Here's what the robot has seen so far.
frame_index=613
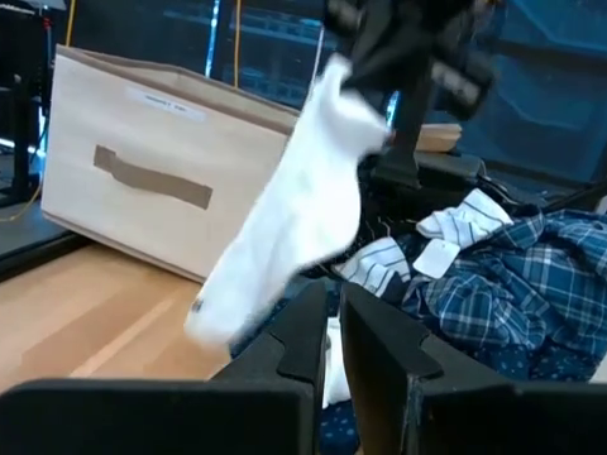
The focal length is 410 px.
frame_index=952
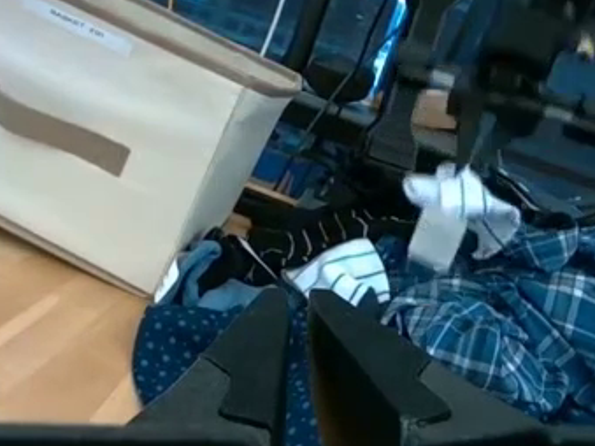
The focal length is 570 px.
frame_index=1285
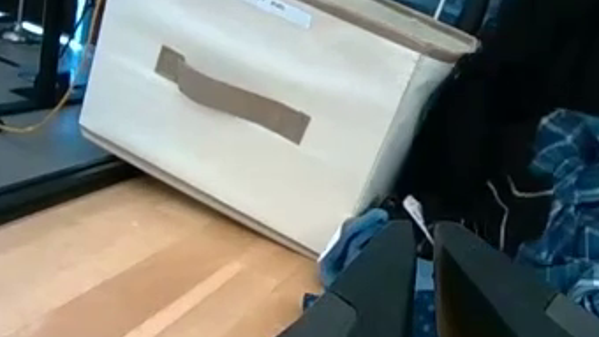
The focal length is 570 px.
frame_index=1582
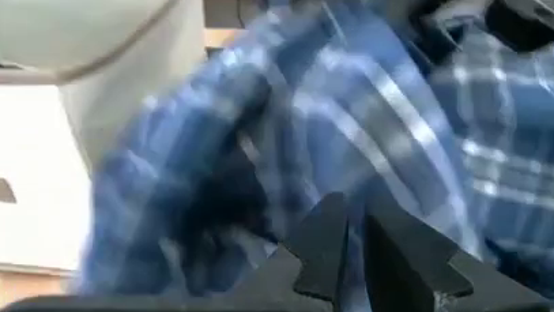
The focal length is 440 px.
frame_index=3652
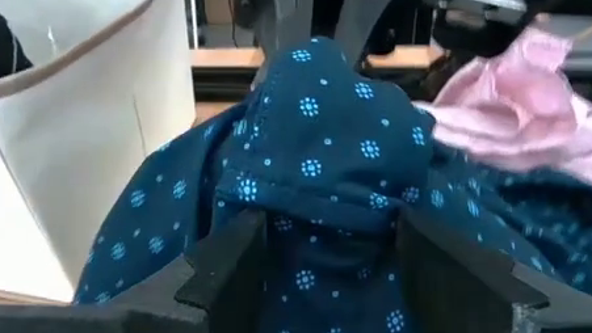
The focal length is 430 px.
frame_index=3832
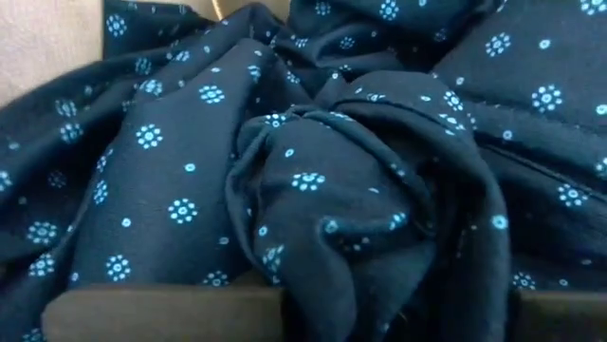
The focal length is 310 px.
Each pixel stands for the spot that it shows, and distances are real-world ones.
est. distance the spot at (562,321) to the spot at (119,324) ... 0.05 m
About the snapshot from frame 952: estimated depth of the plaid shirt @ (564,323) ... 0.44 m
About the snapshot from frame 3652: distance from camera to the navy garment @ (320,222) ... 0.10 m
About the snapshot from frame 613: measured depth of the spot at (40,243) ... 0.47 m
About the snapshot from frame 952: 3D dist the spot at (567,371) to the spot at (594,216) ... 0.36 m
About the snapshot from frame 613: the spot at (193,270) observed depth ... 0.49 m
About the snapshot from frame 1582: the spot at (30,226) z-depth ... 0.35 m
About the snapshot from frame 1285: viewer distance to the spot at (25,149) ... 2.46 m
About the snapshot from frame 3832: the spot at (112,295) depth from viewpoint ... 0.04 m
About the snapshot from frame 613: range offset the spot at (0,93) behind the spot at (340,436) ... 1.97 m
